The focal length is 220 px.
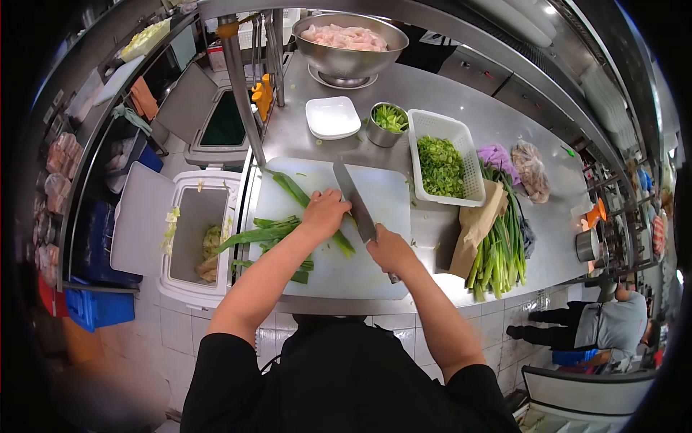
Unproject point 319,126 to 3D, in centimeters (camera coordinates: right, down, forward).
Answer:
(-10.1, -26.4, 59.0)

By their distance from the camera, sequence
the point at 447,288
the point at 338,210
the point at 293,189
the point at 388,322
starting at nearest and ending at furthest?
the point at 338,210 < the point at 293,189 < the point at 447,288 < the point at 388,322

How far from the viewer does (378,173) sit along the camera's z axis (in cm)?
59.6

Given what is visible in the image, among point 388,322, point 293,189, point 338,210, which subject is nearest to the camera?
point 338,210

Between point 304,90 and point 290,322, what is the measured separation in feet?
4.152

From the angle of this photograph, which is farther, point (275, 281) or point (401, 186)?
point (401, 186)

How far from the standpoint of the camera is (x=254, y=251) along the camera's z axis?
0.468m

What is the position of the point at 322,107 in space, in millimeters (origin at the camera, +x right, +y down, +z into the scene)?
(-93, -327, 586)

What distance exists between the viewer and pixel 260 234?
1.573 feet

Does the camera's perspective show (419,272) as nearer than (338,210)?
Yes

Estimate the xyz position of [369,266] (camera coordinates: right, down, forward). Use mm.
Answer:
(35, 112, 516)

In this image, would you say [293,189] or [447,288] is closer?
[293,189]

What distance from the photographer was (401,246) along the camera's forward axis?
0.422 m

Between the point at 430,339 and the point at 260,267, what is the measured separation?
13.08 inches

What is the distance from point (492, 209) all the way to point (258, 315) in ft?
2.081

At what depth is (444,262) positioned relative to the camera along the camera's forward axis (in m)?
0.610

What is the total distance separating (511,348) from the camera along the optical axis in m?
1.605

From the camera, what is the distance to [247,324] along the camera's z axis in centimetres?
27.5

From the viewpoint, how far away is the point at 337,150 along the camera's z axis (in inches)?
25.91

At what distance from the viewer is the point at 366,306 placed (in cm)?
54.5

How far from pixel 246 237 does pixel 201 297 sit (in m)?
0.342

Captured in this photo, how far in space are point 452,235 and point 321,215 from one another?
0.420 metres

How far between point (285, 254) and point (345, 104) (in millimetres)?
483
